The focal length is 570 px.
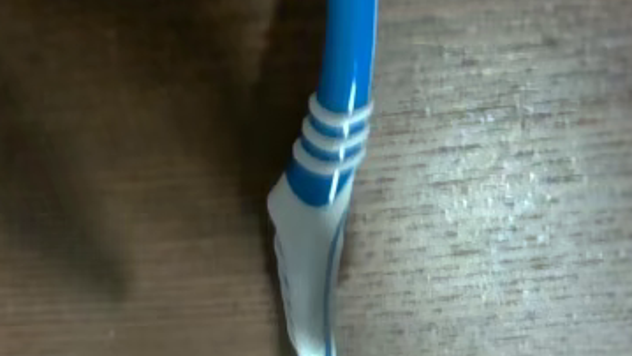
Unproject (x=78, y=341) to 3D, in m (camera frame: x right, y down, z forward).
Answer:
(-0.047, 0.032, 0.108)

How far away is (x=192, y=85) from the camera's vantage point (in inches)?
3.13

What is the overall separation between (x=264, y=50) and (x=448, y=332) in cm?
7.0

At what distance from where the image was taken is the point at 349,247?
0.331 ft

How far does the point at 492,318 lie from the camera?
115 mm

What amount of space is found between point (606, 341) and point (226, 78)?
3.85 inches

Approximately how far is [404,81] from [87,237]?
0.057m

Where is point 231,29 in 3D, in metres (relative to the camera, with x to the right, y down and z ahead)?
(-0.011, -0.020, 0.076)

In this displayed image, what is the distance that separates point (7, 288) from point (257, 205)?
0.160 ft

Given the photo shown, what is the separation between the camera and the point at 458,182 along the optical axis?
95 mm

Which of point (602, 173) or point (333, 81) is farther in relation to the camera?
point (602, 173)

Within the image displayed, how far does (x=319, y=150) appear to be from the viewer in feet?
0.256

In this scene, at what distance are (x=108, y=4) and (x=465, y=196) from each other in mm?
62

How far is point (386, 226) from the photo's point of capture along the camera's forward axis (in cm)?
9.9

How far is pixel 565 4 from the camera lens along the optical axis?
0.079 meters

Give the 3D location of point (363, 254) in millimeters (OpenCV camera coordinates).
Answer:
(8, 14, 102)

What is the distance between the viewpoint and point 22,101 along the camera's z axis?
78mm

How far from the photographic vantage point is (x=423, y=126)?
0.088 meters

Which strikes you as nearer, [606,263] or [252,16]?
[252,16]

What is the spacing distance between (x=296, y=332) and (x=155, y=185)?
1.35 inches

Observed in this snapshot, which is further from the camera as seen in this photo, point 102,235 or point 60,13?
point 102,235
